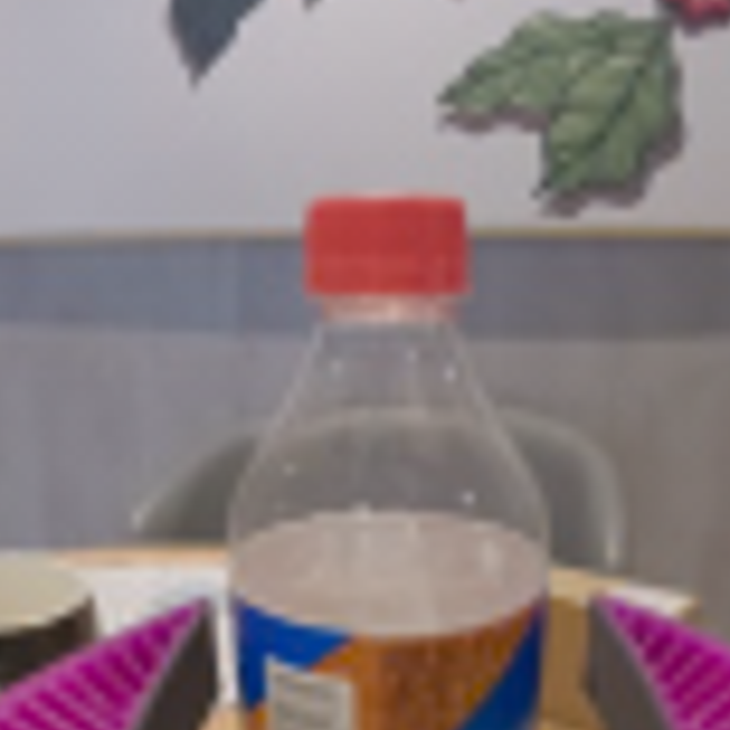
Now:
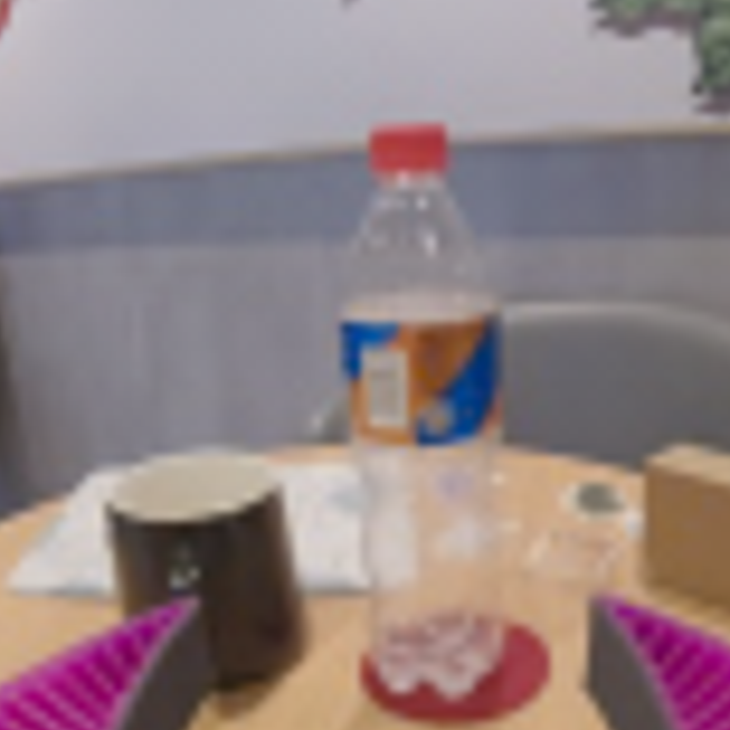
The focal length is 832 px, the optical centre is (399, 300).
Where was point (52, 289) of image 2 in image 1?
out of view
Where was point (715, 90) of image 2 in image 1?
[559, 192]
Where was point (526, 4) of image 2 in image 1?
[373, 97]
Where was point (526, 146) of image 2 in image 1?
hidden
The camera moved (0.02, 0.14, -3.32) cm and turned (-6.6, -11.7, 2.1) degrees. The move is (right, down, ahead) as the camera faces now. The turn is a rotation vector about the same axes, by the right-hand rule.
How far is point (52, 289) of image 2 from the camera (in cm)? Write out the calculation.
Match in image 1: out of view, so can't triangulate
Depth by eye ≈ 176.6 cm
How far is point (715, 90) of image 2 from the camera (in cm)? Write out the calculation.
Match in image 1: (559, 192)
Lens distortion: too large to triangulate
Depth by eye ≈ 119.4 cm
